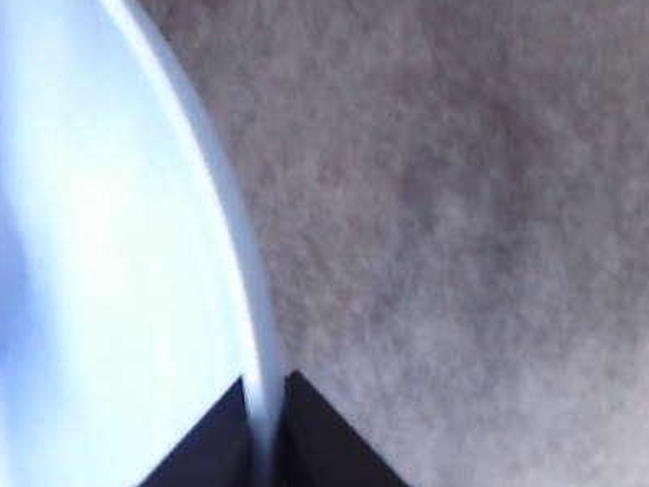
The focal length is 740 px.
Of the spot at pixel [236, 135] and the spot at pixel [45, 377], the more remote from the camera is the spot at pixel [236, 135].
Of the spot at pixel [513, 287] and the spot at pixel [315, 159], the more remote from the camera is the spot at pixel [315, 159].
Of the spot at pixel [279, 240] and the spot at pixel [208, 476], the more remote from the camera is the spot at pixel [279, 240].
